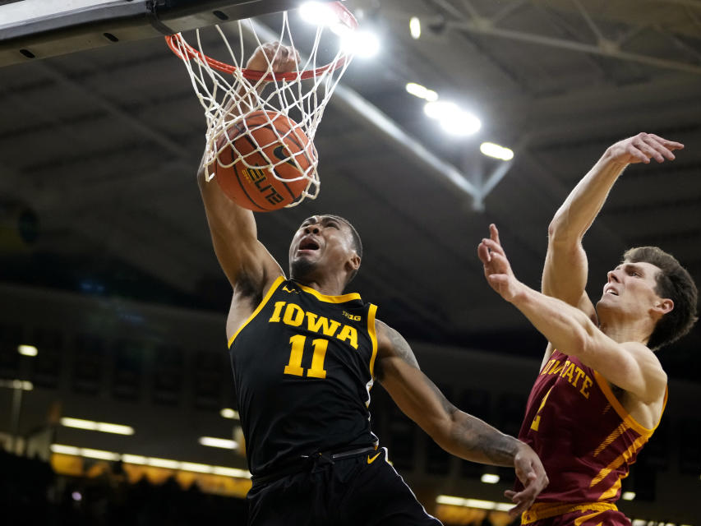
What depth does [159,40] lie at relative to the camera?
31.2 feet

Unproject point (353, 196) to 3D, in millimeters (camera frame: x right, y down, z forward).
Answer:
(43, -862, 11899)

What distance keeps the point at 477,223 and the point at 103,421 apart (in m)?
5.54

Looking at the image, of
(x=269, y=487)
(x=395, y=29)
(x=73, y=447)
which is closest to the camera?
(x=269, y=487)

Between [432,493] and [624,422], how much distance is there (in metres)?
9.26

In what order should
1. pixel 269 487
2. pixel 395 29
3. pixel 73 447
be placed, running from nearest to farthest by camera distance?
pixel 269 487, pixel 395 29, pixel 73 447

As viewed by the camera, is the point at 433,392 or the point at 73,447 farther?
the point at 73,447

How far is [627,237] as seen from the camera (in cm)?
1143

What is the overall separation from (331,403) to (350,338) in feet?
0.95

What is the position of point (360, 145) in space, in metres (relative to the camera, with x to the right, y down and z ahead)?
(0.12, -1.43, 11.07)

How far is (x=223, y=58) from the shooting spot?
391 inches

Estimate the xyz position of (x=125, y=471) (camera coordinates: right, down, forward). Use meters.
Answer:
(-2.88, 2.67, 11.72)

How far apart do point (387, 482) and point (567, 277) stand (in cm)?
109

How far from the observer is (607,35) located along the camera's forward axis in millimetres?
8806

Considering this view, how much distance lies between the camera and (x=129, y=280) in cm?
1269

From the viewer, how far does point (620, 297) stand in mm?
3437

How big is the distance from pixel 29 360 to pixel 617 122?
797 centimetres

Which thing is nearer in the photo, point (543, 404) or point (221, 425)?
point (543, 404)

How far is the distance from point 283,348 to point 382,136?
265 inches

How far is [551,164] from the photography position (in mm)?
10862

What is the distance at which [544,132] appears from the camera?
33.6 feet

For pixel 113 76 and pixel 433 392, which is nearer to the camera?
pixel 433 392

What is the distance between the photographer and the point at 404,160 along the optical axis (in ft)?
36.3
